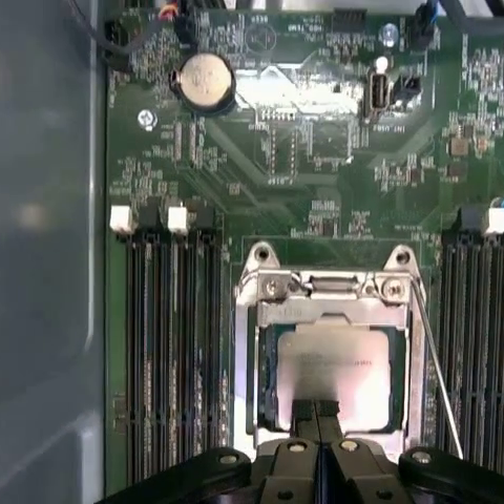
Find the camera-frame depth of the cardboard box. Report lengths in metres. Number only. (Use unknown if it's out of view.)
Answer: unknown
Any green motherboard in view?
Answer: yep
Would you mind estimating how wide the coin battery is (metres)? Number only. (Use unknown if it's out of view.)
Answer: 0.025
